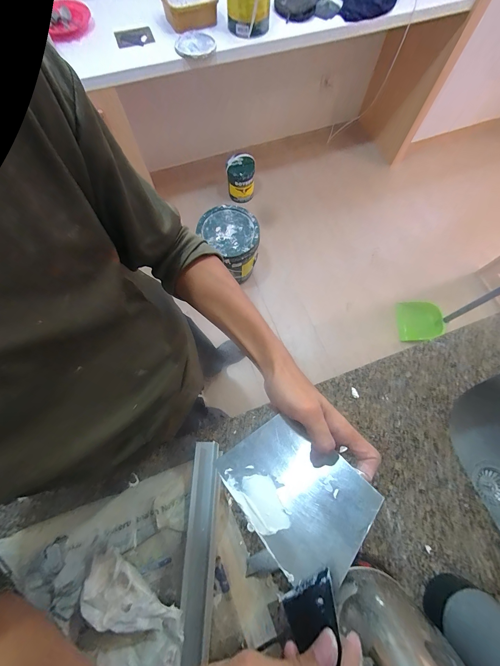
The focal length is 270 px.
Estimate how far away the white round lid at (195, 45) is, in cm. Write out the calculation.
Opposite edges: (174, 45), (216, 45)
True size ≈ 15.9 cm
Size in the image = 216 − 174 = 42 px
Depth = focal length × true size ÷ size in the image = 270 × 15.9 ÷ 42 = 102.2 cm
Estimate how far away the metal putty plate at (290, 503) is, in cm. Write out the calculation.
Opposite edges: (237, 443), (342, 583)
True size ≈ 16.1 cm
Size in the image = √((342 − 237)² + (583 − 443)²) = 175 px
Depth = focal length × true size ÷ size in the image = 270 × 16.1 ÷ 175 = 24.8 cm
